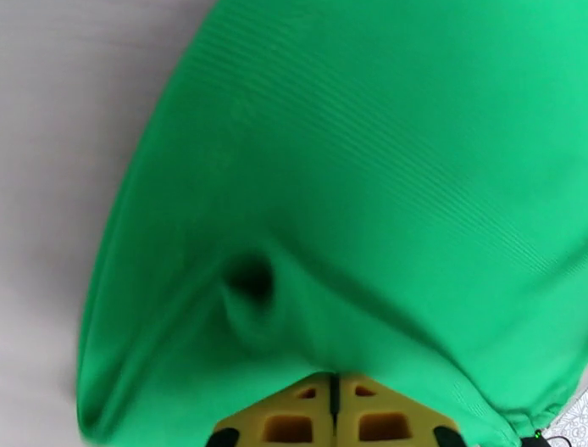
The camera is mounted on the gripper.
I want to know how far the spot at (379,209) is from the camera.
3.4 inches

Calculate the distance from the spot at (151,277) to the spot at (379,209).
2.3 inches

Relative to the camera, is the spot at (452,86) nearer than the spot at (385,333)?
yes

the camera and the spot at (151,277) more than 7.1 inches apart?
no

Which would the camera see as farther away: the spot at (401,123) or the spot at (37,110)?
the spot at (401,123)

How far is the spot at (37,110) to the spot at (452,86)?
3.7 inches

